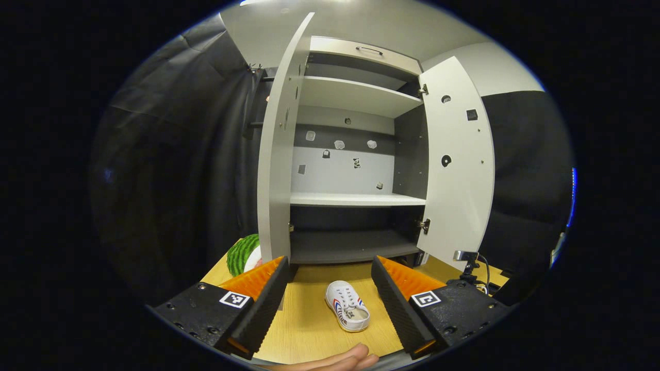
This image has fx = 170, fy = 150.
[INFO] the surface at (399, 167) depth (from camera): 0.68 m
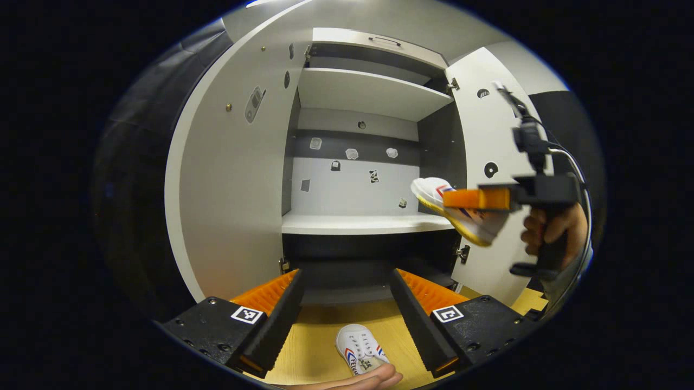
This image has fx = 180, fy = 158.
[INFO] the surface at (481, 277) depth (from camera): 0.26 m
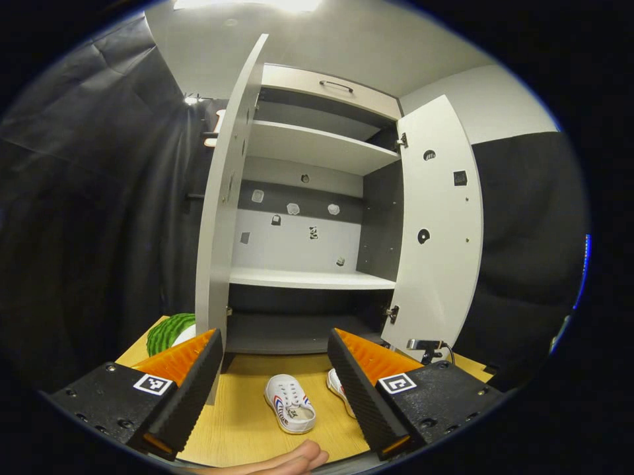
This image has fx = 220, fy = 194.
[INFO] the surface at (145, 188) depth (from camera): 0.63 m
